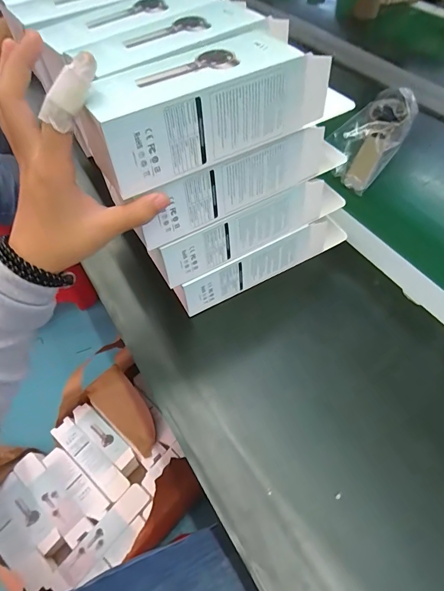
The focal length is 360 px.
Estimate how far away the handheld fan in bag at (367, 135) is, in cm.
55.5
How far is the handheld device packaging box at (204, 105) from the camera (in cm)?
28.3
